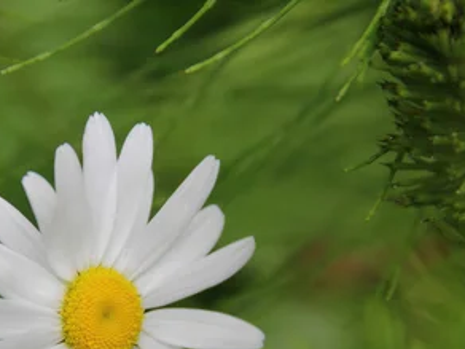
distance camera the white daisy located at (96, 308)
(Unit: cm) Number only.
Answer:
21.4
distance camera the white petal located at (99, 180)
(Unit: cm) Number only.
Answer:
21.1
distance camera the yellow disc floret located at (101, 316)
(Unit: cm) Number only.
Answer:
21.4
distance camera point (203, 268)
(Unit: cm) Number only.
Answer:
21.8
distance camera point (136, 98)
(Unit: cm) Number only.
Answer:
30.0
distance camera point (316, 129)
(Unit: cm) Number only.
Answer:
29.2
